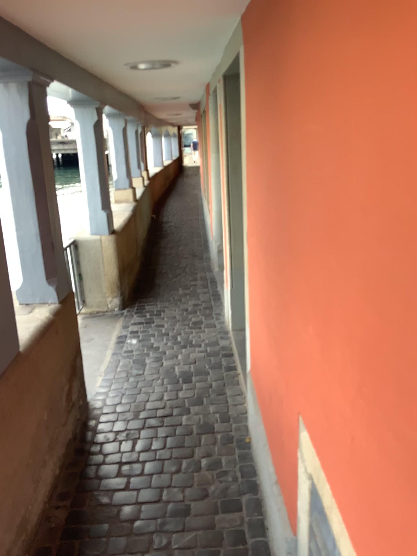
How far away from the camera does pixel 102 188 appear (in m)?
4.19

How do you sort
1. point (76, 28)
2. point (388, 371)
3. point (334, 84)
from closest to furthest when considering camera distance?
point (388, 371), point (334, 84), point (76, 28)

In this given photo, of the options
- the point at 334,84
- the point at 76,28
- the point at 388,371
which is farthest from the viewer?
the point at 76,28

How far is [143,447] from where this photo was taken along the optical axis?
242cm

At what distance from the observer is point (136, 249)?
16.3 feet

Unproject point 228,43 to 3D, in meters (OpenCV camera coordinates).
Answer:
(0.11, -1.21, 2.41)

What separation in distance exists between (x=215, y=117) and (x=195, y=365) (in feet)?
6.07

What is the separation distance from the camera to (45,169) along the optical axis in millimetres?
2373

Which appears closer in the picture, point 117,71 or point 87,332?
point 117,71

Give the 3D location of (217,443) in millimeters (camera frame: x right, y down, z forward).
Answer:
(51, 913, 2430)

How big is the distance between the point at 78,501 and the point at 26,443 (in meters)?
0.47

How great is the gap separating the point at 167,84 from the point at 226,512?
3145 millimetres

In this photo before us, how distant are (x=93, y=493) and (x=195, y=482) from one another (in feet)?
1.56

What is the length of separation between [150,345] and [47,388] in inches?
60.4

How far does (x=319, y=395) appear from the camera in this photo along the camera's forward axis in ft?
3.44

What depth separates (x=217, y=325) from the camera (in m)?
4.00

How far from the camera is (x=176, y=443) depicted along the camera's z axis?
244cm

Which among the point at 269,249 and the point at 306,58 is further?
the point at 269,249

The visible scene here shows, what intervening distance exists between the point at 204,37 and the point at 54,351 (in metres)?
1.73

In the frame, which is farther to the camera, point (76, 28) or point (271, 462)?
point (76, 28)

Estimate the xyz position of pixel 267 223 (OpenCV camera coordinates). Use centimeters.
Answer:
(21, -17, 162)

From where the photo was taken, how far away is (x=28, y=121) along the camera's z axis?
88.3 inches

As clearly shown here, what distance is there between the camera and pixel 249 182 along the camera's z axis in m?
1.98
